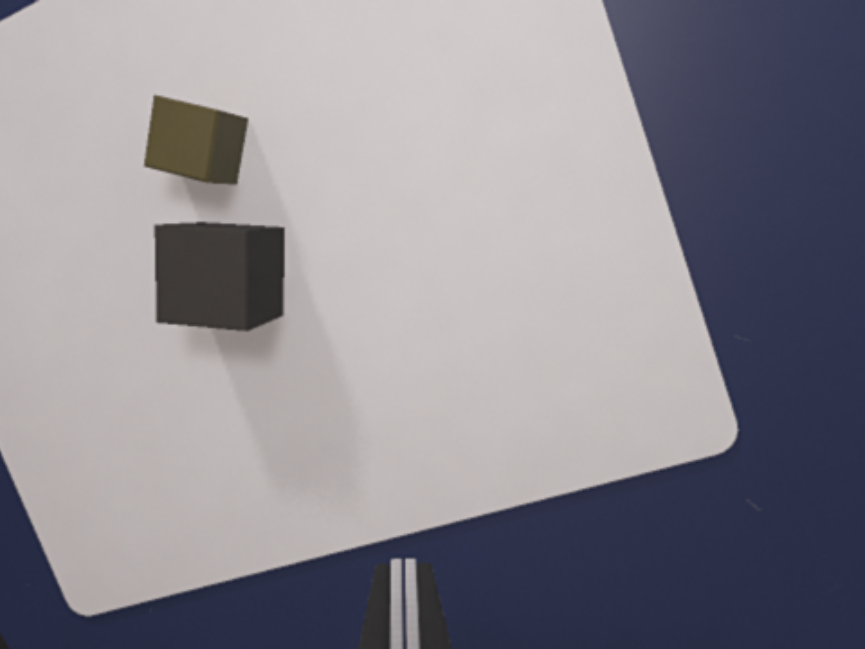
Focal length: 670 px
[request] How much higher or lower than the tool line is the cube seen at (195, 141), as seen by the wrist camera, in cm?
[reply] up 8.0 cm
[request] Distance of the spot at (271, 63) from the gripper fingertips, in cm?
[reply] 22.3 cm
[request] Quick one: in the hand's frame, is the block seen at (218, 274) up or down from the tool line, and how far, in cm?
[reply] up 3.1 cm
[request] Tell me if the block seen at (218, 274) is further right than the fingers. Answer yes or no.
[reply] no
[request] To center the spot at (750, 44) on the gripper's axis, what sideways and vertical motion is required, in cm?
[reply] right 12.7 cm, then up 11.4 cm
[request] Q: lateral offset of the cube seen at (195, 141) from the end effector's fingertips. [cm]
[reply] left 7.8 cm
